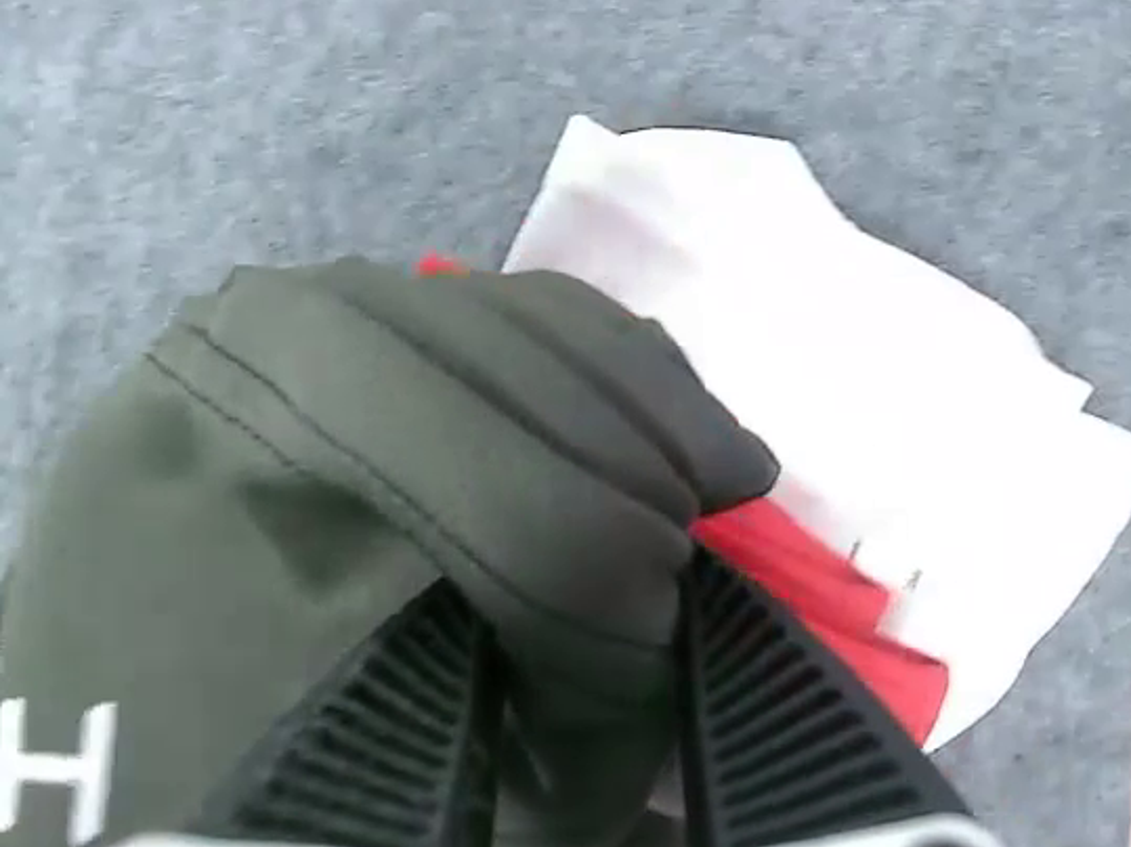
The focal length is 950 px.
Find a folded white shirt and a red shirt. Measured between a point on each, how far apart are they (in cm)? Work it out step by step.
Folded white shirt: at (882, 403), depth ≈ 21.7 cm
Red shirt: at (817, 594), depth ≈ 19.6 cm
Offset in the image plane ≈ 4.4 cm
Depth offset = 21.7 − 19.6 = 2.1 cm
Distance = √(offset in the image plane² + depth offset²) = √(4.4² + 2.1²) = 4.9 cm
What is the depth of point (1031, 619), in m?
0.209
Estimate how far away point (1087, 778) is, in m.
0.217
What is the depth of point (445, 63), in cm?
25.3
